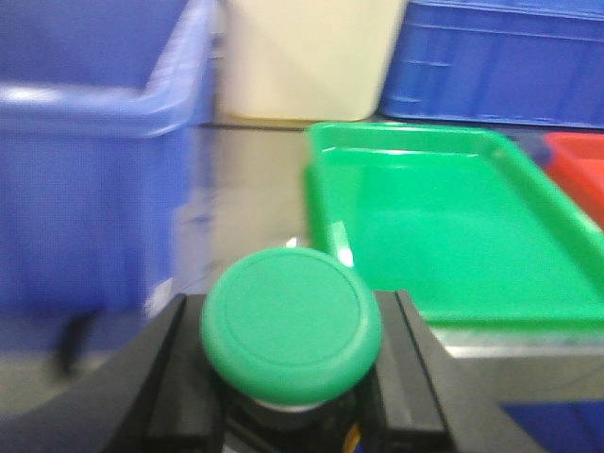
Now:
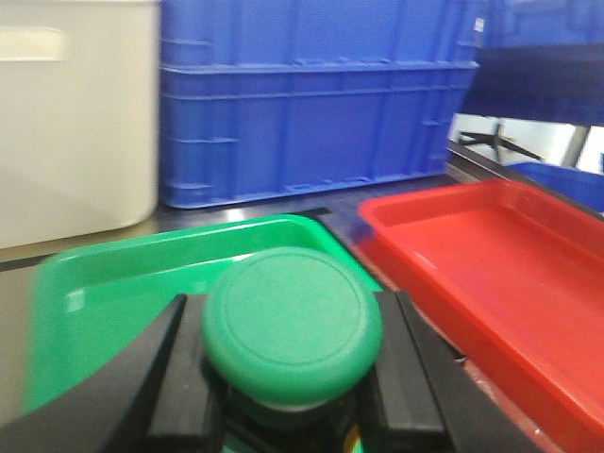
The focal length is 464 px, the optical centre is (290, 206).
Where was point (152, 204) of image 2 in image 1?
[374, 107]
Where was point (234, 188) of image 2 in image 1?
[438, 106]
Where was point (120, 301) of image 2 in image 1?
[352, 161]
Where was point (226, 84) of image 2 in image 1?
[454, 17]
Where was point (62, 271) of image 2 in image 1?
[320, 133]
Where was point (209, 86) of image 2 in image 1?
[439, 17]
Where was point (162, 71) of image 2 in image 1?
[407, 2]
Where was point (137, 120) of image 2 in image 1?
[382, 37]
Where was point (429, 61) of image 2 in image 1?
out of view
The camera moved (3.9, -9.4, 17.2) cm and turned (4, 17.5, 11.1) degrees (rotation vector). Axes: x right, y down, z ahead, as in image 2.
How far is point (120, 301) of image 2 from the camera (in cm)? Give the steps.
Match in image 1: (352, 161)
Lens distortion: small
With the camera's turn undone = (352, 161) rotated by (-4, -17.5, -11.1) degrees = (203, 196)
Disparity in y = 196 - 301 = -105 px
Pixels from centre = 196 - 206 = -10 px
Depth = (focal length * move down - pixels from centre * move ahead) / disparity = (464 * (-9.4) - (-10) * 17.2) / (-105) = (-4361.6 - (-172)) / (-105) = -4189.6 / (-105) = 39.9 cm
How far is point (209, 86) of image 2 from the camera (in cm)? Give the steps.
Match in image 1: (439, 17)
Lens distortion: small
With the camera's turn undone = (439, 17) rotated by (-4, -17.5, -11.1) degrees = (258, 50)
Disparity in x = 258 - 209 = 49 px
Pixels from centre = 258 - 290 = -32 px
Depth = (focal length * move right - pixels from centre * move ahead) / disparity = (464 * 3.9 - (-32) * 17.2) / 49 = (1809.6 - (-550.4)) / 49 = 2360 / 49 = 48.2 cm
